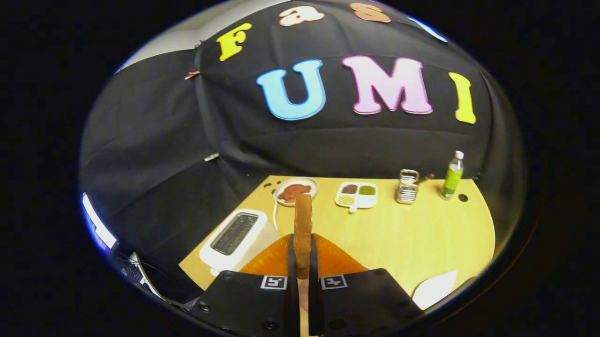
Please report the distance between the lens and the spot at [237, 239]. Reply in plain English.
It's roughly 11 inches from the lens.
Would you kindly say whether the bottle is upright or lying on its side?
The bottle is standing upright.
How far back from the lens is point [337, 113]? Reply in plain English.
That's 23 inches.
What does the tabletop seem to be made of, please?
The tabletop seems to be made of light-coloured wood.
Which is farther out, point [220, 120] or point [365, 105]? Reply in plain English.
Point [220, 120] is further.
So how far away from us is point [425, 136] in this picture? Reply in plain English.
Depth: 19 inches.
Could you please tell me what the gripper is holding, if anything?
A long, brown, stick-like item
